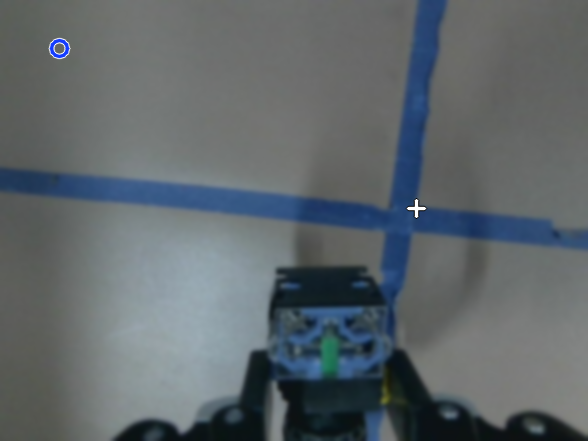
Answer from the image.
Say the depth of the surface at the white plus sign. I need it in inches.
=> The distance between the lens and the surface at the white plus sign is 6.3 inches.
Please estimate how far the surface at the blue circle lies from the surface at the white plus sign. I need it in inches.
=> In the real scene, the surface at the blue circle and the surface at the white plus sign are separated by 5.9 inches, point to point.
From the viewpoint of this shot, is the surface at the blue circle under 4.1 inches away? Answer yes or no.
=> No
